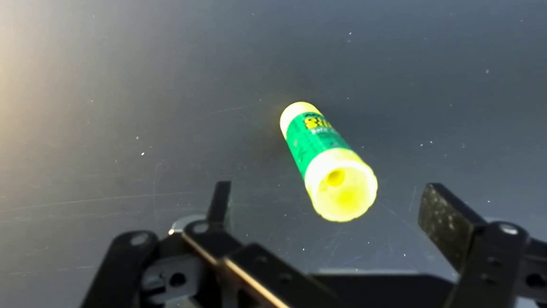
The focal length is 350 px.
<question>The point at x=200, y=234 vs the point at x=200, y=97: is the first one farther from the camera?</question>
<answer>No.</answer>
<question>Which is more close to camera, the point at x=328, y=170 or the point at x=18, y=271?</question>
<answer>The point at x=328, y=170.</answer>
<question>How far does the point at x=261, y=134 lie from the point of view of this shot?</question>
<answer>26.8 cm.</answer>
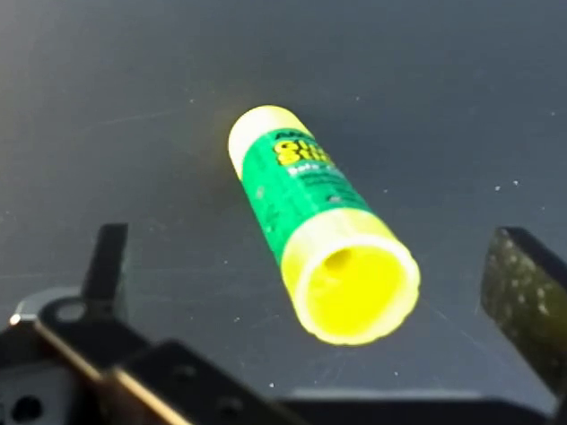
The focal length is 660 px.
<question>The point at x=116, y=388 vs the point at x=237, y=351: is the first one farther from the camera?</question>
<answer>No.</answer>
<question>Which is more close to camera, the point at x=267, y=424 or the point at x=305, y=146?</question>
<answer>The point at x=267, y=424.</answer>
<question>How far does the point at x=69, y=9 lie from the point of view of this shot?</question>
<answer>23.0 cm.</answer>
